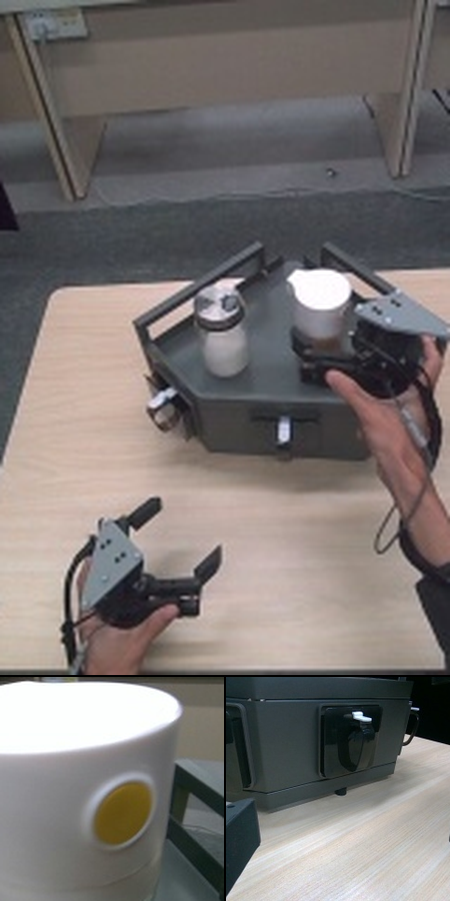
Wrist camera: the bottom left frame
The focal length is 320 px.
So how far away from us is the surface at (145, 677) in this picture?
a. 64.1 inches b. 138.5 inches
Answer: a. 64.1 inches
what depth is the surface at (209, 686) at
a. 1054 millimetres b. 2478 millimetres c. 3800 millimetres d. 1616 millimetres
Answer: d. 1616 millimetres
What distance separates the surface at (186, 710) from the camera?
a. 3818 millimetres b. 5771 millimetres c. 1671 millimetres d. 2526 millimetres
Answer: c. 1671 millimetres
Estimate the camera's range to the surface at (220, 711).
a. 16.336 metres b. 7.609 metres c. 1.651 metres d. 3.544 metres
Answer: c. 1.651 metres
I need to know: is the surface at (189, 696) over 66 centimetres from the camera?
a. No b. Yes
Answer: b. Yes
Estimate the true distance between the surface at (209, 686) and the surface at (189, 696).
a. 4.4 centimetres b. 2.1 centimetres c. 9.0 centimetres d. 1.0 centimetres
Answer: c. 9.0 centimetres
